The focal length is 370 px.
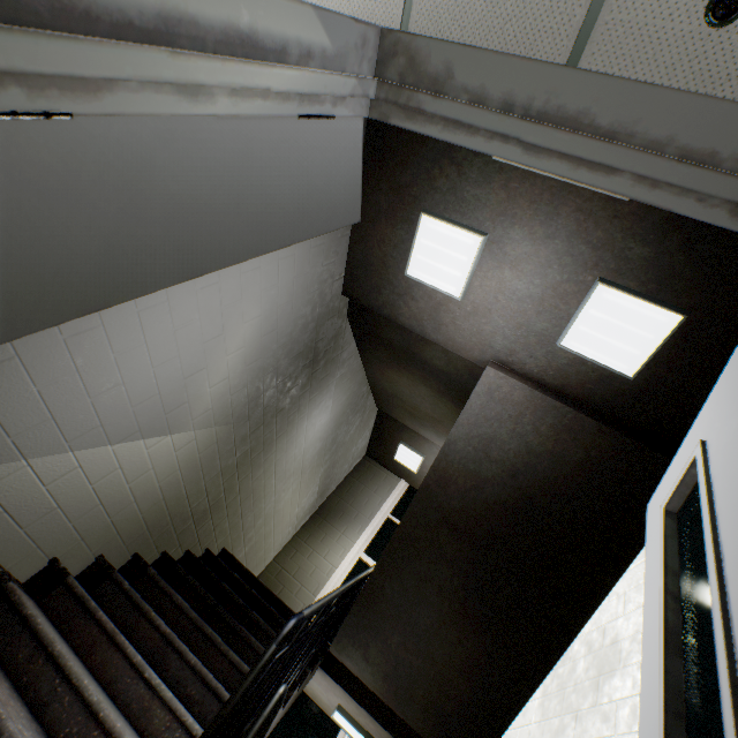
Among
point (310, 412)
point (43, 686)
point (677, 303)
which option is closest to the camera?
point (43, 686)

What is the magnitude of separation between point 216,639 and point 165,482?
1.12m

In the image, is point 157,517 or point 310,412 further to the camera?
point 310,412

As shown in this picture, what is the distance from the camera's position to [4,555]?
1901 mm

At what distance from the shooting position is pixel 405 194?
107 inches

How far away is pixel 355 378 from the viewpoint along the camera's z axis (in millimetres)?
4961

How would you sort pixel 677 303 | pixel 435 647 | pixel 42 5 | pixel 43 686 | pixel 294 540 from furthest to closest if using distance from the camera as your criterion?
pixel 294 540
pixel 435 647
pixel 677 303
pixel 43 686
pixel 42 5

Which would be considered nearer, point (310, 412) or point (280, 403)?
point (280, 403)

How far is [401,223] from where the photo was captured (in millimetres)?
2838

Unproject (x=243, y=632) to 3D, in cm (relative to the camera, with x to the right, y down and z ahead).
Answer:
(-95, 200, 280)

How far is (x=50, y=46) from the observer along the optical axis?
0.59m

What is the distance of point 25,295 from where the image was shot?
0.72 meters

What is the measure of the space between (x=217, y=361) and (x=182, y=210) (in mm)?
1744

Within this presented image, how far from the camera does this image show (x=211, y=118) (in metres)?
0.90

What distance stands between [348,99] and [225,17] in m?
0.51

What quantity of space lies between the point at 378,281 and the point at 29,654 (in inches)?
119

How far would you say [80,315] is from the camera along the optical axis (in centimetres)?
81

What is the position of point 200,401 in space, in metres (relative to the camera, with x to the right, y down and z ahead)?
(-1.18, 0.23, 2.58)

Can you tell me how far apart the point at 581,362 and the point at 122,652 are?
127 inches

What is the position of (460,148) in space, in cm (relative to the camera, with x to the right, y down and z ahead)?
(59, -142, 237)

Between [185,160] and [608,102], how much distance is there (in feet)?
3.64

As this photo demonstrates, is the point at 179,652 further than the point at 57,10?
Yes

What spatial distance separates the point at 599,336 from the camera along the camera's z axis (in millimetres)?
2396
